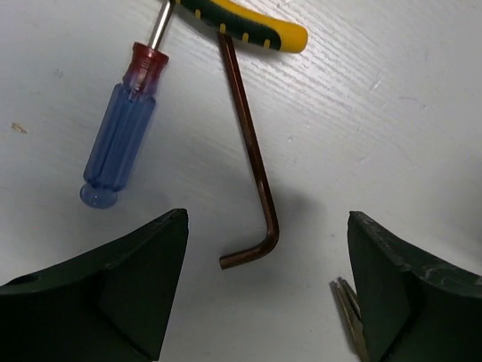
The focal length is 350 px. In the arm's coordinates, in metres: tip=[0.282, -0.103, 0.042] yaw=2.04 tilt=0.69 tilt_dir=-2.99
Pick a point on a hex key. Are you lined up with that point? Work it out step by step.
Hex key: at (254, 253)
Spot straight below the gripper: (253, 198)
Gap right in the picture: about -0.001 m
Gap up in the picture: about -0.030 m
Picture right, in the arm's axes = (cos(yaw), sin(yaw)) = (cos(2.04), sin(2.04)) = (-0.452, 0.892)
Picture up, in the arm's axes = (-sin(yaw), cos(yaw)) = (-0.892, -0.452)
Move = gap right * picture right + gap up * picture up = -0.001 * (-0.452, 0.892) + (-0.030) * (-0.892, -0.452) = (0.027, 0.013) m
Target = tip + move = (0.282, -0.103) + (0.027, 0.013) = (0.309, -0.090) m
Length of the move = sqrt(0.027^2 + 0.013^2) = 0.030 m
Lined up (within 0.02 m)? 0.030 >= 0.02, so no
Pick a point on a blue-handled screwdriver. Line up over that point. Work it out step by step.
Blue-handled screwdriver: at (131, 103)
Spot straight below the gripper: (253, 198)
Gap right in the picture: about -0.053 m
Gap up in the picture: about 0.048 m
Picture right, in the arm's axes = (cos(yaw), sin(yaw)) = (cos(2.04), sin(2.04)) = (-0.452, 0.892)
Picture up, in the arm's axes = (-sin(yaw), cos(yaw)) = (-0.892, -0.452)
Move = gap right * picture right + gap up * picture up = -0.053 * (-0.452, 0.892) + 0.048 * (-0.892, -0.452) = (-0.019, -0.069) m
Target = tip + move = (0.282, -0.103) + (-0.019, -0.069) = (0.263, -0.172) m
Length of the move = sqrt((-0.019)^2 + (-0.069)^2) = 0.072 m
Already lined up (within 0.02 m)? 0.072 >= 0.02, so no
